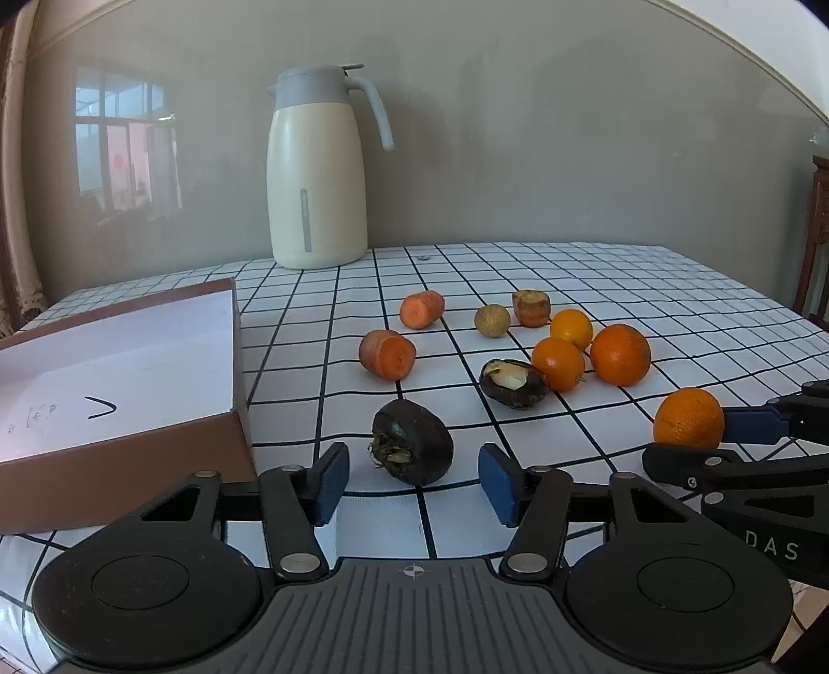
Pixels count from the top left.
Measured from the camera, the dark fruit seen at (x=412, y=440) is 6 in away.
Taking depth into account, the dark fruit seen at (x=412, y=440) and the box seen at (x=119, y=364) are 11 in apart.
